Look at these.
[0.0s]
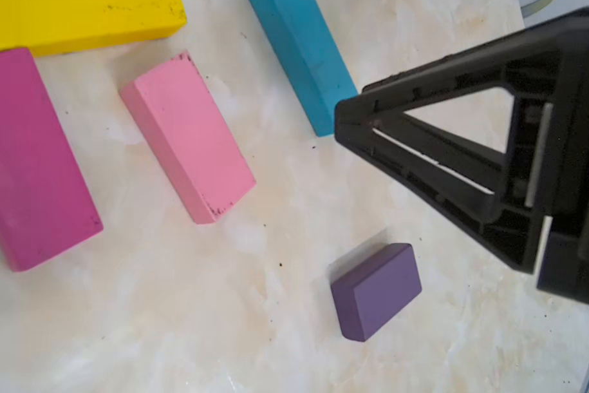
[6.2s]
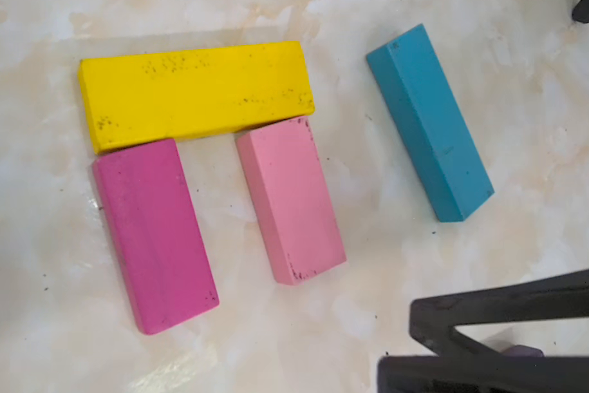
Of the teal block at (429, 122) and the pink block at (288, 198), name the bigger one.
the teal block

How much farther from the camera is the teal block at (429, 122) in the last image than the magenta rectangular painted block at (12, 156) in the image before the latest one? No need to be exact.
77mm

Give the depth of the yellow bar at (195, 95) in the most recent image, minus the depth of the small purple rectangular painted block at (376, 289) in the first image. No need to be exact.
-70mm

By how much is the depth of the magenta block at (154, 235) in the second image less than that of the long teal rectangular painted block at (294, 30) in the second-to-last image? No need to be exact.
60mm

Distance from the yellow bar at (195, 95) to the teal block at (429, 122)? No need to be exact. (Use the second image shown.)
117mm

